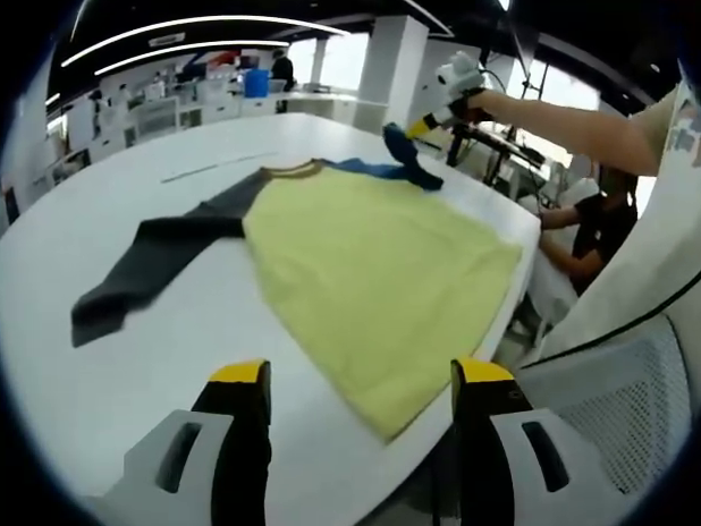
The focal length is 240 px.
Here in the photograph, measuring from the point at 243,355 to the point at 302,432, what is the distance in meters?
0.075

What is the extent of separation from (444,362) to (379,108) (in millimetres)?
4445

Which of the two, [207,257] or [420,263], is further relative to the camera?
[420,263]

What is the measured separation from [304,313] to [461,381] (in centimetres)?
15.0

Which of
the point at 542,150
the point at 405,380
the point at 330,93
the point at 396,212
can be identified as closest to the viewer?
the point at 405,380

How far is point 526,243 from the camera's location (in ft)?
1.251

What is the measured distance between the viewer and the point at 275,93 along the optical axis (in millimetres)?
2593

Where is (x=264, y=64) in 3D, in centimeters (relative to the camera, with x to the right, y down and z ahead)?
(-201.7, -451.6, 383.2)

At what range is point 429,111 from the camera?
13.253ft

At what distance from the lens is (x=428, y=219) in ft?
1.207

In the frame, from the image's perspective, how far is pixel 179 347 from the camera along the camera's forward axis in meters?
0.155

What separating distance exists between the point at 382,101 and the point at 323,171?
418.2 cm

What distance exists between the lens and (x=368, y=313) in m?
0.217

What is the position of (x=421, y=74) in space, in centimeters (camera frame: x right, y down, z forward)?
(142.1, -391.1, 369.6)

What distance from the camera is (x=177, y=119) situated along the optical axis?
1.401 metres

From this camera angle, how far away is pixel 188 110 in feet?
4.900

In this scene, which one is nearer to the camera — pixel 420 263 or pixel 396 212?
pixel 420 263
